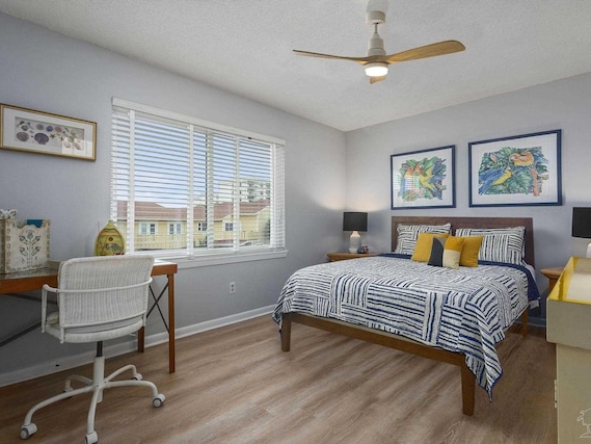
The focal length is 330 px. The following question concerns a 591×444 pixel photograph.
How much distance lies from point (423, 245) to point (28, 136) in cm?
363

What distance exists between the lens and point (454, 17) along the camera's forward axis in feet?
7.55

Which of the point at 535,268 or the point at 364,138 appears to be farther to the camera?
the point at 364,138

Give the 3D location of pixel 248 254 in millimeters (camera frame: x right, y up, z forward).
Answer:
(-539, -374, 3887)

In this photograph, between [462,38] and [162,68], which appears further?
[162,68]

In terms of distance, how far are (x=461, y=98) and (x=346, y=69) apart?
168cm

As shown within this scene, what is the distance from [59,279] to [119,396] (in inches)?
36.2

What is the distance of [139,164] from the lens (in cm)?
305

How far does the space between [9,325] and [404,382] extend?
9.10 feet

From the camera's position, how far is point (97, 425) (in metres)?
1.87

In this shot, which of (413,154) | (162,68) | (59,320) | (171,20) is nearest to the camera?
(59,320)

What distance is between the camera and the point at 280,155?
14.0 feet

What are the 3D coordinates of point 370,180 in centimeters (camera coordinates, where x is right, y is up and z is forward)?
(113, 63, 500)

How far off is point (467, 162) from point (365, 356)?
2701 millimetres

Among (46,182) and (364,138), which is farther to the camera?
(364,138)

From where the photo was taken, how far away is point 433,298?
2.16m

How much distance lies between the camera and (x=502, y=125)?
12.3 ft

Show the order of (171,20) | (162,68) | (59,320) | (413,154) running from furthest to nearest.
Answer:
(413,154)
(162,68)
(171,20)
(59,320)

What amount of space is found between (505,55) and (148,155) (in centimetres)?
329

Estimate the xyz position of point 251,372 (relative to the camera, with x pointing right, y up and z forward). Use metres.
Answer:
(-0.32, -1.13, 2.51)

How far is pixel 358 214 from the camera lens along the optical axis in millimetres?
4846

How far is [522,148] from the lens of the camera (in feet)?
11.8

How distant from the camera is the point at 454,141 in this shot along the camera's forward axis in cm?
414
